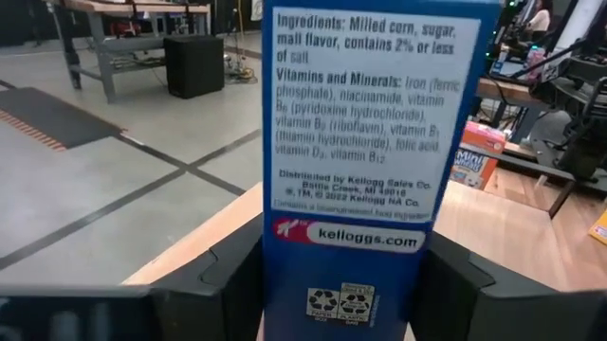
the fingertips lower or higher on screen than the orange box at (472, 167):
lower
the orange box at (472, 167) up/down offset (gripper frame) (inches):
3.9 down
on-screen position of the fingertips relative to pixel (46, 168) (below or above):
below
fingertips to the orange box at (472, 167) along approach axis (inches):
14.0
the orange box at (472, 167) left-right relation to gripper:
right
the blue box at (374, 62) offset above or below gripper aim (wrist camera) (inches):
2.2 up
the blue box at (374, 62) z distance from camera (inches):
2.2
